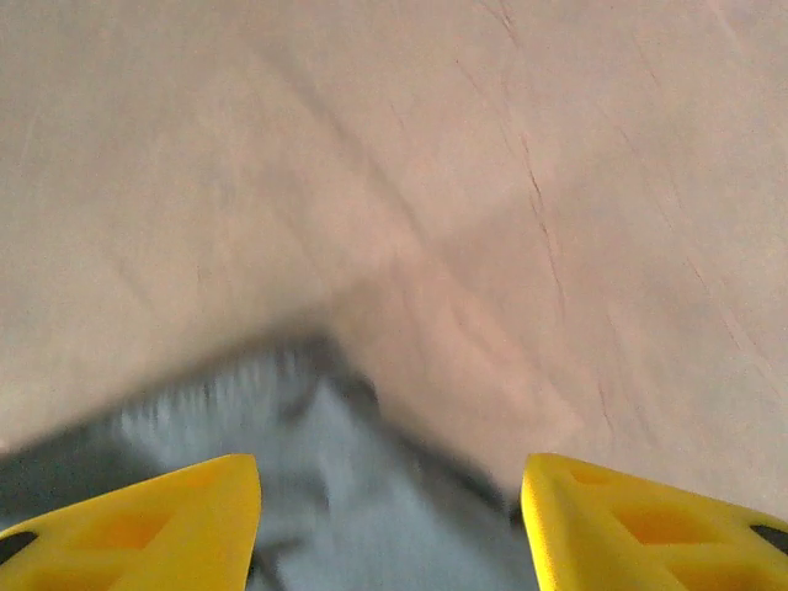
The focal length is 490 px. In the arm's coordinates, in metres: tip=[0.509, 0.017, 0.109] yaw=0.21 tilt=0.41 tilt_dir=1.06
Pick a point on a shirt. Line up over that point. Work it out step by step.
Shirt: pixel (333, 530)
Spot straight below the gripper: (324, 361)
Error right in the picture ≈ 0.002 m
Error up in the picture ≈ -0.068 m
Picture right, in the arm's axes = (cos(yaw), sin(yaw)) = (cos(0.21), sin(0.21)) = (0.978, 0.208)
Picture up, in the arm's axes = (-sin(yaw), cos(yaw)) = (-0.208, 0.978)
Move = error right × picture right + error up × picture up = 0.002 × (0.978, 0.208) + (-0.068) × (-0.208, 0.978) = (0.016, -0.066) m
Goal = tip + move = (0.509, 0.017) + (0.016, -0.066) = (0.525, -0.049) m
Length of the move = √(0.016² + (-0.066)²) = 0.068 m
Lined up to begin with (within 0.02 m)? 0.068 ≥ 0.02, so no
